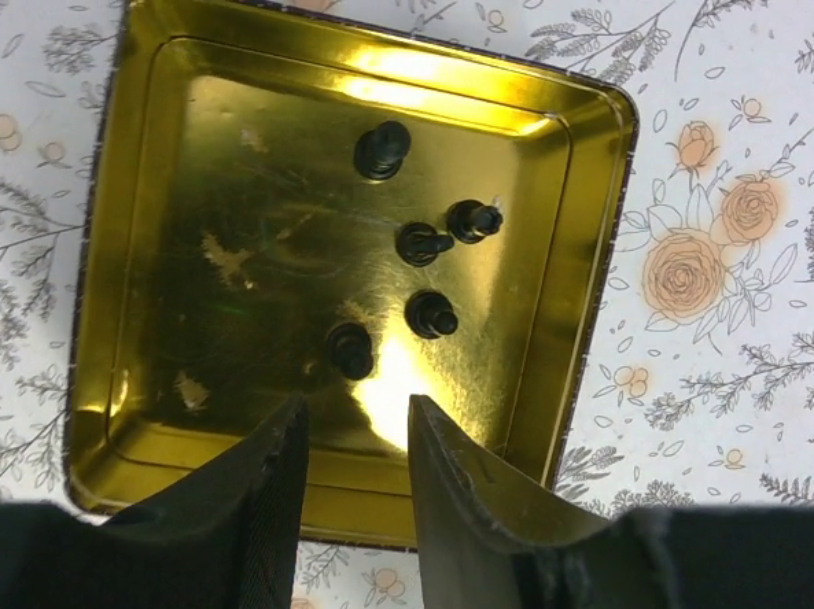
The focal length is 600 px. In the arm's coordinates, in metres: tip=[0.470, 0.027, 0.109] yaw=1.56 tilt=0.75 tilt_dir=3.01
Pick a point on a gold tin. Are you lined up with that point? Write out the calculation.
Gold tin: pixel (188, 206)
Spot straight below the gripper: (337, 350)
Error right in the image ≈ -0.058 m
Error up in the image ≈ 0.058 m
Image right, in the arm's axes = (cos(yaw), sin(yaw)) = (cos(1.56), sin(1.56)) = (0.011, 1.000)
Image up, in the arm's axes = (-sin(yaw), cos(yaw)) = (-1.000, 0.011)
Move = error right × image right + error up × image up = -0.058 × (0.011, 1.000) + 0.058 × (-1.000, 0.011) = (-0.059, -0.057) m
Target = tip + move = (0.470, 0.027) + (-0.059, -0.057) = (0.411, -0.030) m
Length of the move = √((-0.059)² + (-0.057)²) = 0.082 m
Lined up (within 0.02 m)? 0.082 ≥ 0.02, so no
